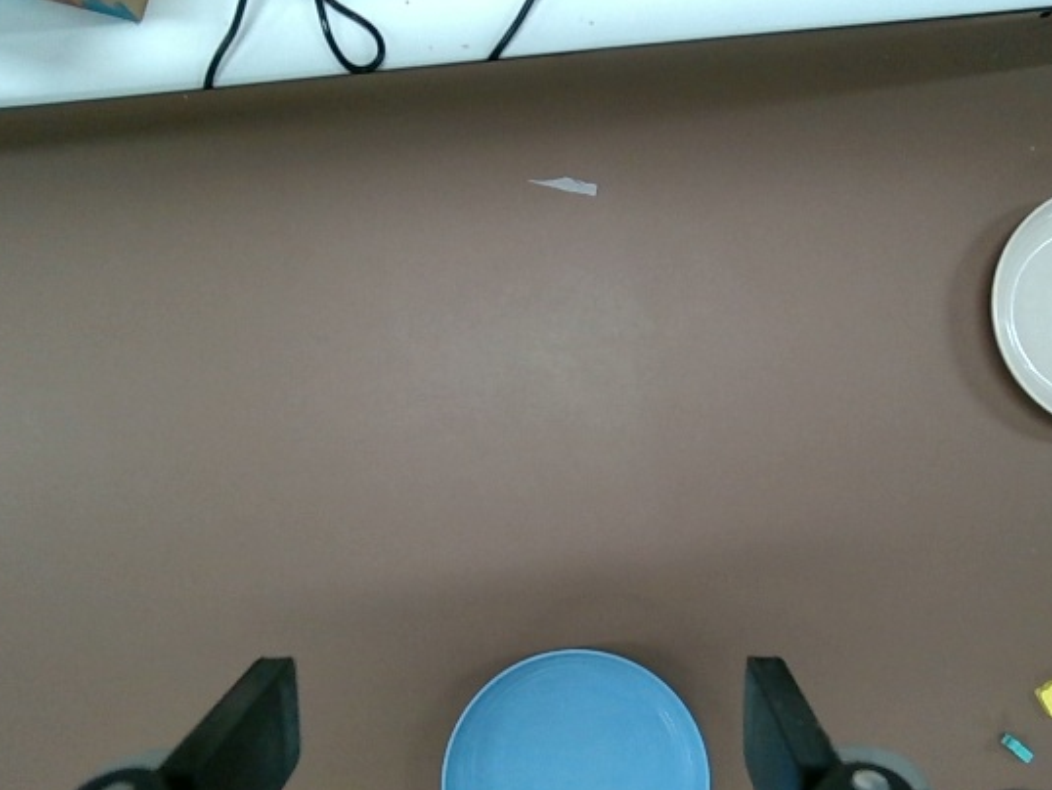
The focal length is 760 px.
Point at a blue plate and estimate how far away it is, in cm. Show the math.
Location: (577, 751)
Opposite edges: (446, 748), (704, 748)
Span in the image = 704 - 446 = 258 px
Physical span: about 19.1 cm
Depth = focal length * physical span / span in the image = 760 * 19.1 / 258 = 56.3 cm
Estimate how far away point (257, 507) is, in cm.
58.6
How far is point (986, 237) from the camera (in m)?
0.606
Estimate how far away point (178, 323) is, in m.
0.594
